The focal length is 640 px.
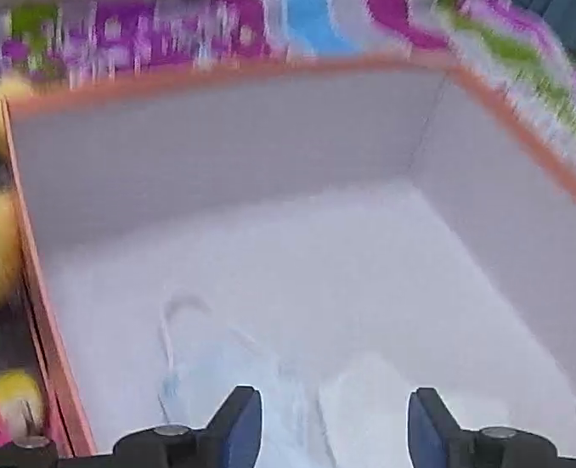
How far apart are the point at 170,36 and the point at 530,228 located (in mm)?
349

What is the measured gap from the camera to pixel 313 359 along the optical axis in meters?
0.370

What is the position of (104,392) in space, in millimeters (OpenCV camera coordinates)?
(-100, 85, 327)

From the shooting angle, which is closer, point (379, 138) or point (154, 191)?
point (154, 191)

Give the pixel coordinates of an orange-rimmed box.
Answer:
[253, 155]

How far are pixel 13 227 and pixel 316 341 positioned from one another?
0.191m

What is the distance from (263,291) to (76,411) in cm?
21.2

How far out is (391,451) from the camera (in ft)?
1.087

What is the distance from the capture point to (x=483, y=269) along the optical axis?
0.445 metres

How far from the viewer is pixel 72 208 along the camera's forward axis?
0.364 metres

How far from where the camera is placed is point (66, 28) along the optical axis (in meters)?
0.525

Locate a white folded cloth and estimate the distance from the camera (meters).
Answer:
[389,427], 0.342 meters

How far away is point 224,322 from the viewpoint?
37.7 centimetres

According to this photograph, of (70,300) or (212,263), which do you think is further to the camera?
(212,263)

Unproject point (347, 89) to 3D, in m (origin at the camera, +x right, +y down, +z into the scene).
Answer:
(0.038, -0.094, 0.404)

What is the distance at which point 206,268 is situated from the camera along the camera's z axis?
1.317 ft

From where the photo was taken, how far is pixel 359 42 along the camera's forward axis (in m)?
0.631

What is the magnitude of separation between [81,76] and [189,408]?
30.1cm

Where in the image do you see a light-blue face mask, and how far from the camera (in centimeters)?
(287,453), 27.6 centimeters

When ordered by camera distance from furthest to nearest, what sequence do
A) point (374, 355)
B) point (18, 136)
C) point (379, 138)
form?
point (379, 138) → point (374, 355) → point (18, 136)
